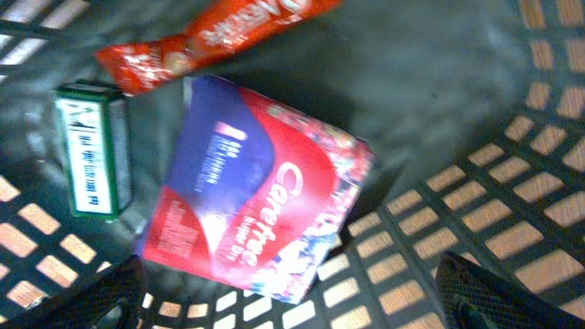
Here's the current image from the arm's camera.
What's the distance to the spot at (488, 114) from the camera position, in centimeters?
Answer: 22.4 centimeters.
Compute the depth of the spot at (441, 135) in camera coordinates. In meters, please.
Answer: 0.235 meters.
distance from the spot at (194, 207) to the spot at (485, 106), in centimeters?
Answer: 22.3 centimeters.
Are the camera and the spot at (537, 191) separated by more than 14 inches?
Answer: No.
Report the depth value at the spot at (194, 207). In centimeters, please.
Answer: 18.6 centimeters.
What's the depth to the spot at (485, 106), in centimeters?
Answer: 22.3 centimeters.
